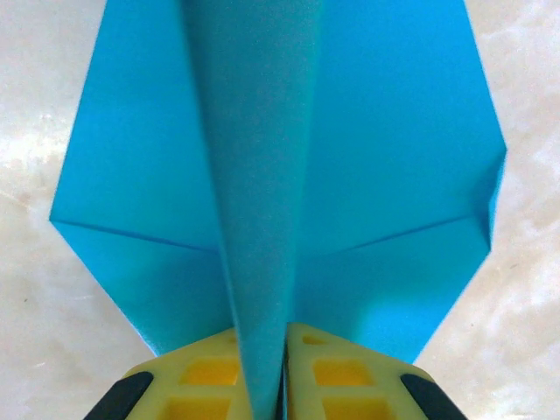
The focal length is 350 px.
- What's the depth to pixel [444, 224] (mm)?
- around 94 mm
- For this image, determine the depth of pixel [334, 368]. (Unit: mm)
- around 72 mm
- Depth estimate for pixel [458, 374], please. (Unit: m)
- around 0.117 m
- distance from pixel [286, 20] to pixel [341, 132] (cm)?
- around 2.7 cm
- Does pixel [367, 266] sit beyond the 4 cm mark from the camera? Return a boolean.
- true
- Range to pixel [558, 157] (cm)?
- around 9.7 cm
